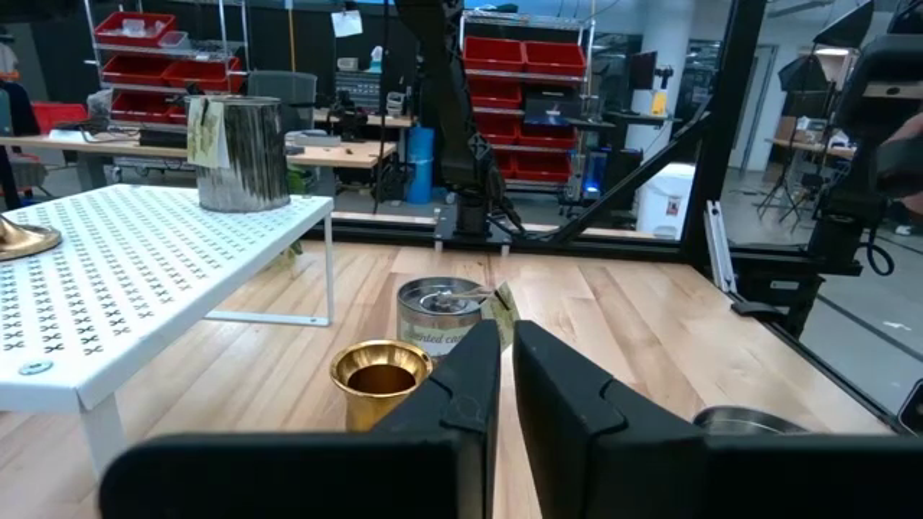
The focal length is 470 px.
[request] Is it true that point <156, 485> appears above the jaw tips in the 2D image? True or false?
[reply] false
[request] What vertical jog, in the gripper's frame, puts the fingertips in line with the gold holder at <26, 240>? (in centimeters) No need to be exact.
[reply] down by 3
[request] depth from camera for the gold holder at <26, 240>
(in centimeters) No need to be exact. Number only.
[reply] 29
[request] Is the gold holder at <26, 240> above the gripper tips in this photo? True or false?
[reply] true
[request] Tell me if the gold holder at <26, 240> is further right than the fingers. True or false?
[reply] false
